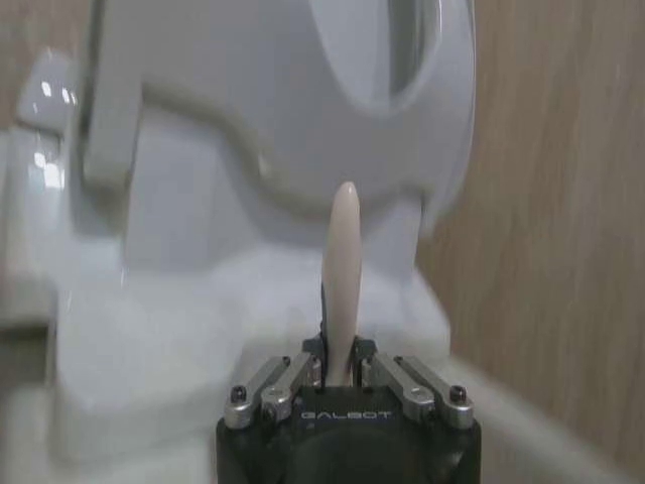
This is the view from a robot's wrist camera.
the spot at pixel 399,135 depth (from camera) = 0.333 m.
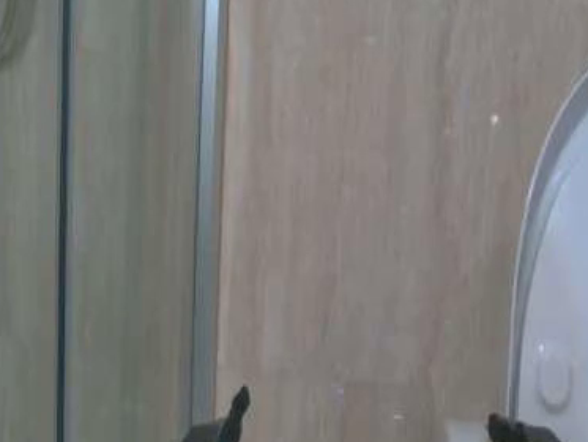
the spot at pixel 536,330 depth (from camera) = 0.482 m.
